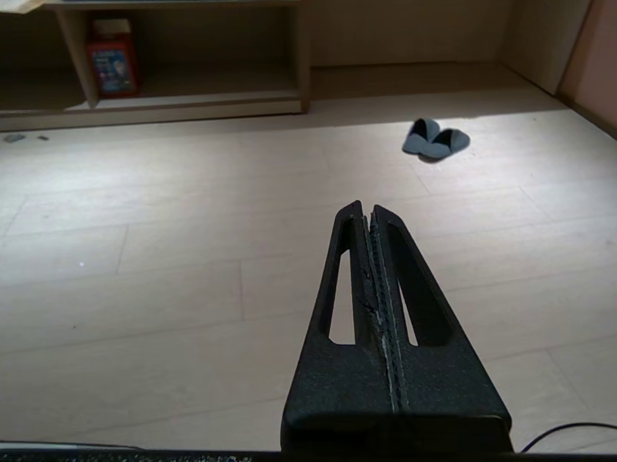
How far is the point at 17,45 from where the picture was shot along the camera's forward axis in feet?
6.075

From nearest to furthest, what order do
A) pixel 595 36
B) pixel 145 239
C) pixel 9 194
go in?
pixel 145 239 → pixel 9 194 → pixel 595 36

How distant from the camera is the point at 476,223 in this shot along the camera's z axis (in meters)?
1.179

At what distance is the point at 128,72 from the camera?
5.364 feet

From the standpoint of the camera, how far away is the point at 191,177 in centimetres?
136.8

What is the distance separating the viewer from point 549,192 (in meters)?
1.297

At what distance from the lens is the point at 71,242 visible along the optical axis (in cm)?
112.7

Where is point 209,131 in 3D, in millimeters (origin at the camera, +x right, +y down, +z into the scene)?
(-374, -383, 1616)

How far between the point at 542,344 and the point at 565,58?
1530 mm

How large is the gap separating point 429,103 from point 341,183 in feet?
2.558

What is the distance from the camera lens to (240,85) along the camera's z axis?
5.829 feet

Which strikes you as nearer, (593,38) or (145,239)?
(145,239)

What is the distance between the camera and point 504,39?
7.192 ft

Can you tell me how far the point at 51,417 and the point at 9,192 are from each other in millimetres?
833

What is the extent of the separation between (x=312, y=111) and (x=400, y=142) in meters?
0.423

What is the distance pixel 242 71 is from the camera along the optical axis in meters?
1.891

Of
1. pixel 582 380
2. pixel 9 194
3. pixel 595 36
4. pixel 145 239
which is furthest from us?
pixel 595 36

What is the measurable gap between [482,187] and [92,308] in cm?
115.8

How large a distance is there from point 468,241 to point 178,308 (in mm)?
765

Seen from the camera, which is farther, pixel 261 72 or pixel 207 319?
pixel 261 72

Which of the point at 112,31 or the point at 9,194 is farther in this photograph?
the point at 112,31

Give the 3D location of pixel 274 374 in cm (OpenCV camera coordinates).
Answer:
(-6.5, 28.3, 82.1)

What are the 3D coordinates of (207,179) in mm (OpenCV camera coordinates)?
(-321, -167, 1361)
